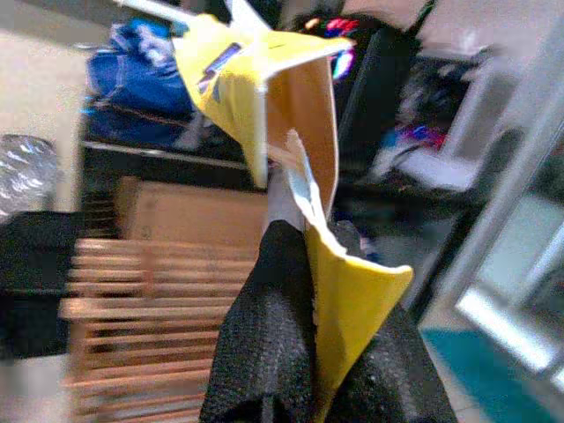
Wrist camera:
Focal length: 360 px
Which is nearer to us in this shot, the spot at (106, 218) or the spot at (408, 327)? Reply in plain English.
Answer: Should be the spot at (408, 327).
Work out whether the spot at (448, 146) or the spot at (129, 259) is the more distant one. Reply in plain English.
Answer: The spot at (448, 146) is further away.
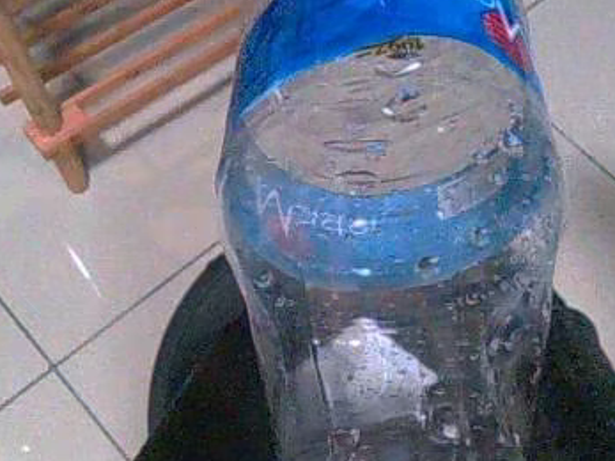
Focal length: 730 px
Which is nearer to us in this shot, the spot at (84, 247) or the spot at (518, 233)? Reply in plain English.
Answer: Should be the spot at (518, 233).
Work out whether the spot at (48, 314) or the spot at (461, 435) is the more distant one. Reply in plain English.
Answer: The spot at (48, 314) is further away.
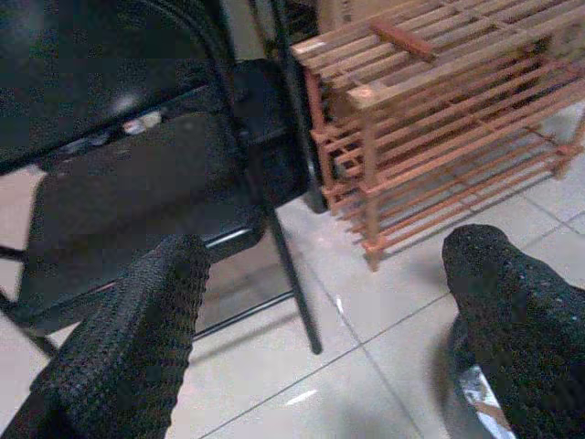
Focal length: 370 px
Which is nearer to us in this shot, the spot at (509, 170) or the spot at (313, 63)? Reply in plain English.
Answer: Should be the spot at (313, 63).
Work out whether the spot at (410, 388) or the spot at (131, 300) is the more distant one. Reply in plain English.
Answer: The spot at (410, 388) is further away.
